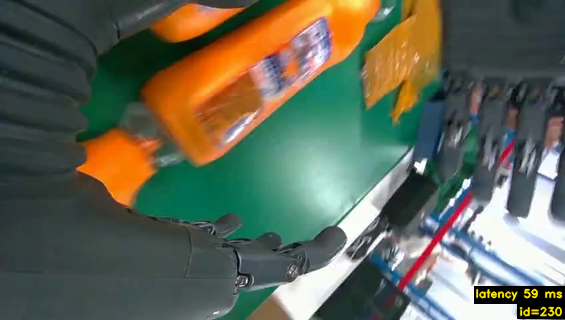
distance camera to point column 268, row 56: 240 mm
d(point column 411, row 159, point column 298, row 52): 629 mm
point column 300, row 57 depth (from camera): 261 mm
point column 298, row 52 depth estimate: 257 mm
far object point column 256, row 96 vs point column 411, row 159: point column 411, row 159
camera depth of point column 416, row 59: 518 mm
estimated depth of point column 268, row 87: 253 mm
